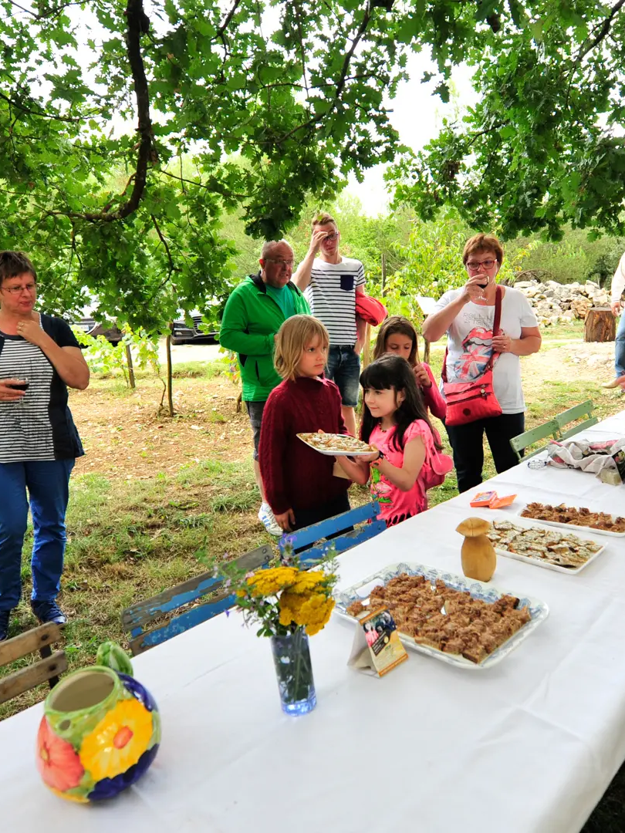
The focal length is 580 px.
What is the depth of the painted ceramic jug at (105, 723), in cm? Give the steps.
Endpoints: (106, 642), (106, 799)
Physical size: about 28.1 cm
Apparent size = 799 - 642 = 157 px
Depth = focal length * physical size / apparent size = 580 * 28.1 / 157 = 103.8 cm
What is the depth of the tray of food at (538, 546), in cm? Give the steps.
Endpoints: (490, 527), (599, 554)
Physical size: about 38.1 cm
Apparent size = sqrt((599 - 490)^2 + (554 - 527)^2) = 112 px
Depth = focal length * physical size / apparent size = 580 * 38.1 / 112 = 197.3 cm
